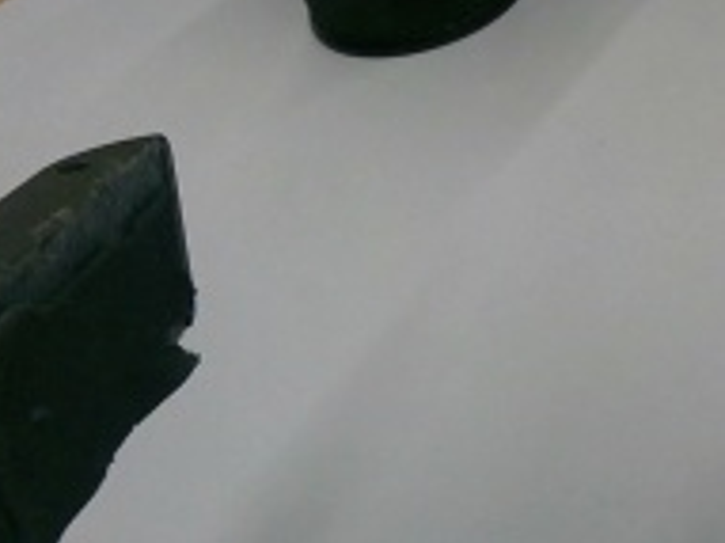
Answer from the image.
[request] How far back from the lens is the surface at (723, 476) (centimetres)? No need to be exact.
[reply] Maybe 15 cm.
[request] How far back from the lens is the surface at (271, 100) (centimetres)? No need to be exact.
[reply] Maybe 29 cm.
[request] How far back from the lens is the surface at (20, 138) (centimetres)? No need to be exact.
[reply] Maybe 32 cm.
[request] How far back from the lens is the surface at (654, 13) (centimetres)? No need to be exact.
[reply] Maybe 25 cm.
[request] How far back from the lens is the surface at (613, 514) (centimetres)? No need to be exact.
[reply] Maybe 15 cm.
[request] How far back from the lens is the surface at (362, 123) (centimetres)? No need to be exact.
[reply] Maybe 26 cm.
